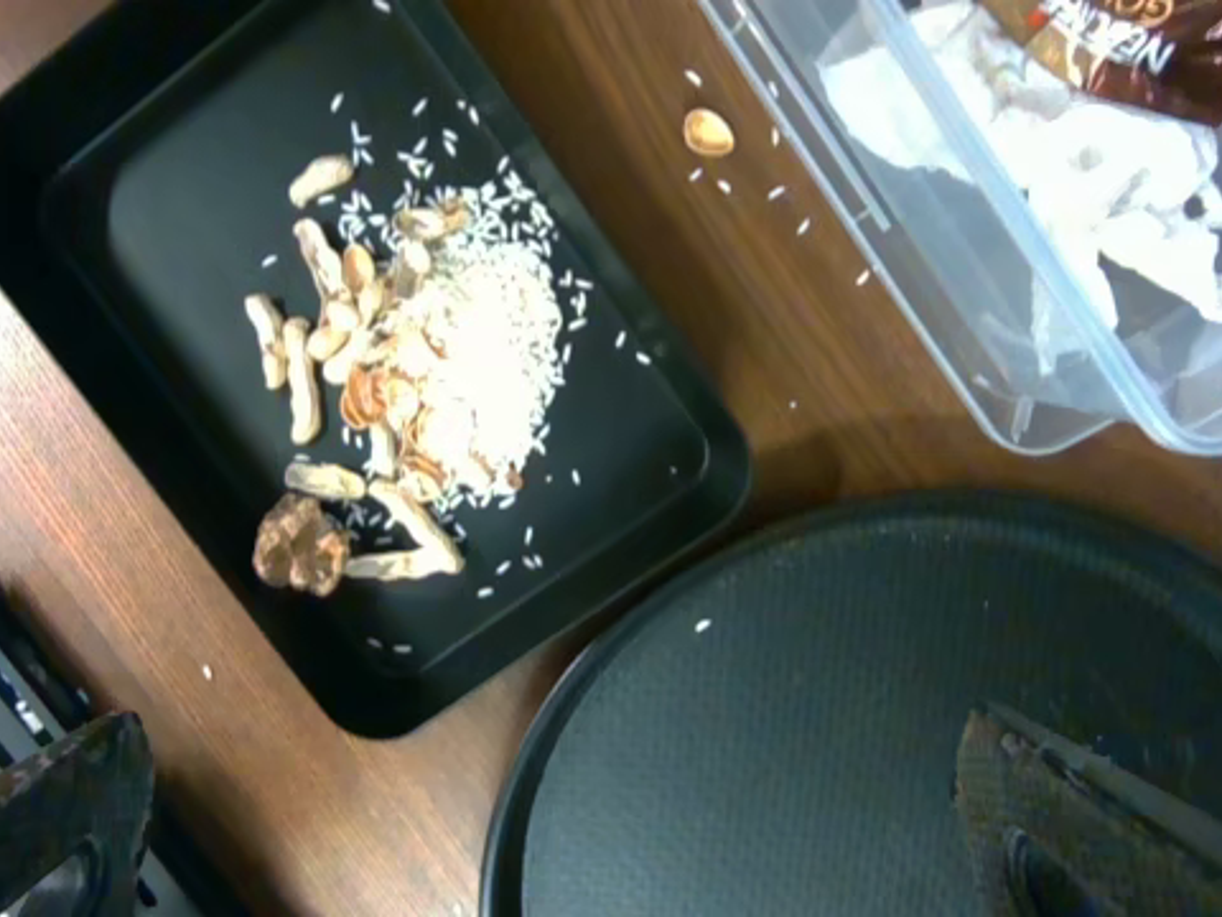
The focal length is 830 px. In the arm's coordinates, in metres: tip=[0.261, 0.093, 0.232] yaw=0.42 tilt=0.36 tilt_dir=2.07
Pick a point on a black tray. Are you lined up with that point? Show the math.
Black tray: pixel (115, 177)
Where the gripper would land: (578, 486)
Offset right in the picture ≈ -0.186 m
Offset up in the picture ≈ 0.121 m
Picture right, in the arm's axes = (cos(yaw), sin(yaw)) = (cos(0.42), sin(0.42)) = (0.913, 0.408)
Picture up, in the arm's axes = (-sin(yaw), cos(yaw)) = (-0.408, 0.913)
Move = offset right × picture right + offset up × picture up = -0.186 × (0.913, 0.408) + 0.121 × (-0.408, 0.913) = (-0.219, 0.035) m
Goal = tip + move = (0.261, 0.093) + (-0.219, 0.035) = (0.042, 0.128) m
Length of the move = √((-0.219)² + 0.035²) = 0.222 m
Lined up (within 0.02 m)? 0.222 ≥ 0.02, so no
